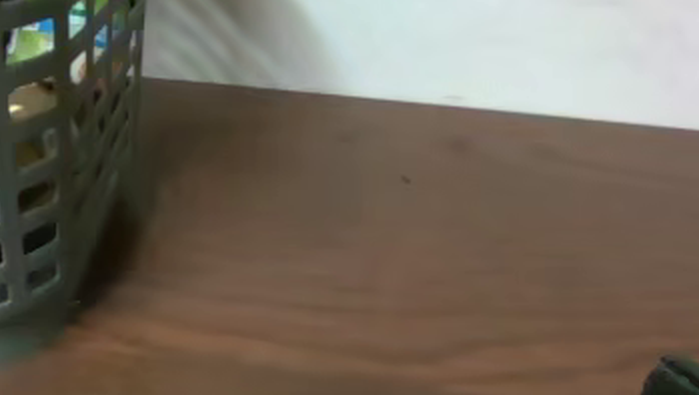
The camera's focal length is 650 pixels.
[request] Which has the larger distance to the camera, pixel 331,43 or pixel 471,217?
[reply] Pixel 331,43.
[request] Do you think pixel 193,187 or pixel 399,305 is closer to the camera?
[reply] Pixel 399,305.
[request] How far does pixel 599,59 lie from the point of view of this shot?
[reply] Roughly 0.608 m.
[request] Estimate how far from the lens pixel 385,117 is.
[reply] Roughly 0.596 m.
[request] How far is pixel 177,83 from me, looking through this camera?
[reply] Roughly 0.617 m.
